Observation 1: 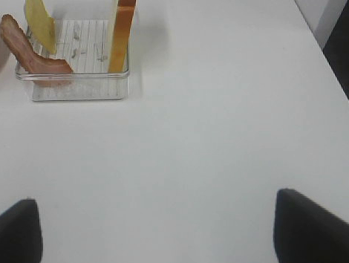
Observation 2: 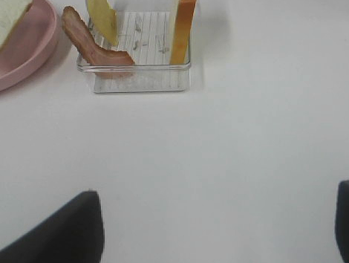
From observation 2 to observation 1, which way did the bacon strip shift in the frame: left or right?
left
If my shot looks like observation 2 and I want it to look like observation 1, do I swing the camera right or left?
right
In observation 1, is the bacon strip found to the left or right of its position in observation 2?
left
